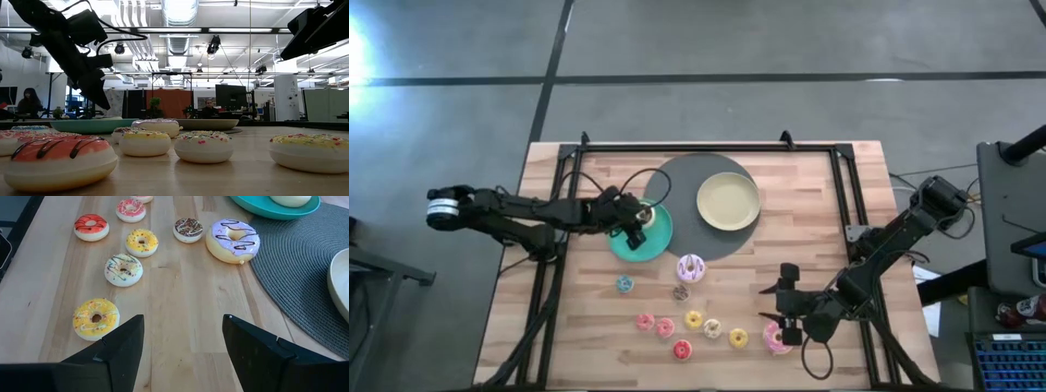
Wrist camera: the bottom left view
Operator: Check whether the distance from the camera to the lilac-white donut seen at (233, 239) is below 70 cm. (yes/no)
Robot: yes
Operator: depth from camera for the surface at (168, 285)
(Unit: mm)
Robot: 257 mm
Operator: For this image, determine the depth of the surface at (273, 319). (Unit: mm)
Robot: 250 mm
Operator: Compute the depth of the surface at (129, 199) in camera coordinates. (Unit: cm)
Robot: 31.7 cm
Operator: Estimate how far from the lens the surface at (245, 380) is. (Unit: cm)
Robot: 8.4 cm
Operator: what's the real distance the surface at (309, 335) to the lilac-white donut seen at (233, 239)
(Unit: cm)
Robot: 17.1 cm
